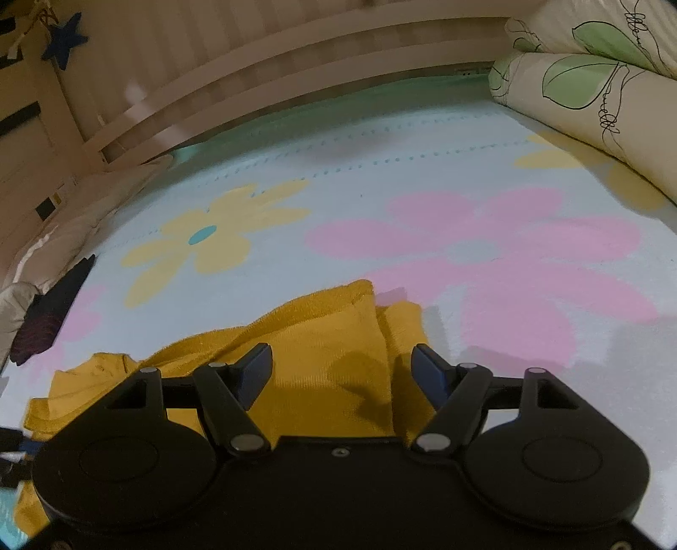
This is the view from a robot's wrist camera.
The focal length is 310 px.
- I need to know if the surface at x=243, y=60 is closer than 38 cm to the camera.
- nope
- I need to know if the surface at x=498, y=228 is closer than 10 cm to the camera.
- nope
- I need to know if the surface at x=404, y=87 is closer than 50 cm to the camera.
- nope
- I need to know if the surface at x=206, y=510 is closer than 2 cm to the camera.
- nope
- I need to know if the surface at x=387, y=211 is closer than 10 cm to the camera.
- nope
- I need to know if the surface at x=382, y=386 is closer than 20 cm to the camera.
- yep
